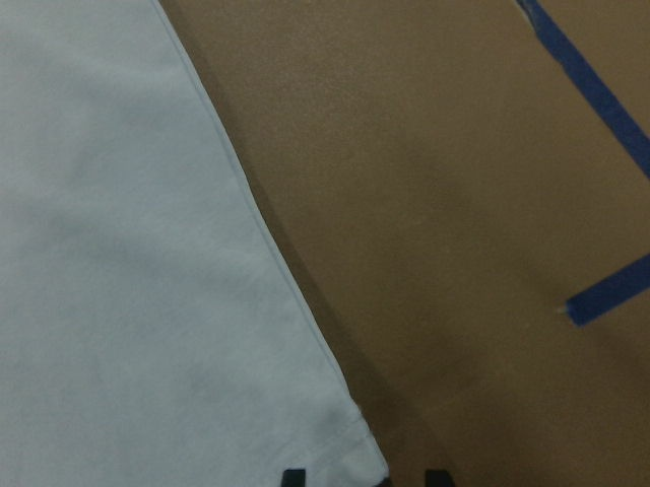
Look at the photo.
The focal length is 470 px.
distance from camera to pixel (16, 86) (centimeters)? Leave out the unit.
21.9
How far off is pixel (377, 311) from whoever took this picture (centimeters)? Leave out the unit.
17.8
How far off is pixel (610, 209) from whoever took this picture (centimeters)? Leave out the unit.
17.8
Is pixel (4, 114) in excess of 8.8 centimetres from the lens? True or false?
true
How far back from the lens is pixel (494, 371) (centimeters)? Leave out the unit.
16.8
